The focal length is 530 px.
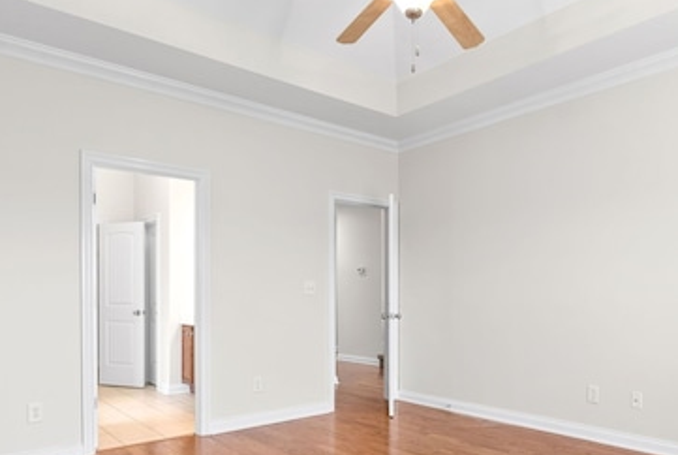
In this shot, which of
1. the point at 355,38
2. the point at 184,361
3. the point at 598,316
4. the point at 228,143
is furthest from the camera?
the point at 184,361

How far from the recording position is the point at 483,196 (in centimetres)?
499

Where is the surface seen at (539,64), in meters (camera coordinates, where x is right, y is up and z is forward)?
(1.48, 1.17, 3.99)

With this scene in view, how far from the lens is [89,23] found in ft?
11.7

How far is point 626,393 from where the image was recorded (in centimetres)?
373

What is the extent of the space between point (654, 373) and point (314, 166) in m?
3.40

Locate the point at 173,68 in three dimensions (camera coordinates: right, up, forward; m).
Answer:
(-1.20, 1.13, 4.19)

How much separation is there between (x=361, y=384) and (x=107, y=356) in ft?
10.2

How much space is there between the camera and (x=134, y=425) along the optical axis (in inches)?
181

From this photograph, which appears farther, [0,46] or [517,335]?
[517,335]

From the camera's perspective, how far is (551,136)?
14.7 ft

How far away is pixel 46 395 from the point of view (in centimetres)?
365

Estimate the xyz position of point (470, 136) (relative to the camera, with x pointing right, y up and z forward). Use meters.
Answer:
(1.28, 0.85, 5.17)

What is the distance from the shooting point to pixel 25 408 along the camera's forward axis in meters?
3.56

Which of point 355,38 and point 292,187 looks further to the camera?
point 292,187

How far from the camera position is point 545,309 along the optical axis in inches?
172

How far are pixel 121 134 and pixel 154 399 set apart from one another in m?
2.97

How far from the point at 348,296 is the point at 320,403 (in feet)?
12.5

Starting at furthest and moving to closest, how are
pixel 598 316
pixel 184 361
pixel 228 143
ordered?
1. pixel 184 361
2. pixel 228 143
3. pixel 598 316

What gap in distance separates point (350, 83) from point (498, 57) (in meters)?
1.26

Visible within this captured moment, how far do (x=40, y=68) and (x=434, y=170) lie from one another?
344 centimetres

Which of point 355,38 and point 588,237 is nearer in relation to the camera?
point 355,38

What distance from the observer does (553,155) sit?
4.46 metres
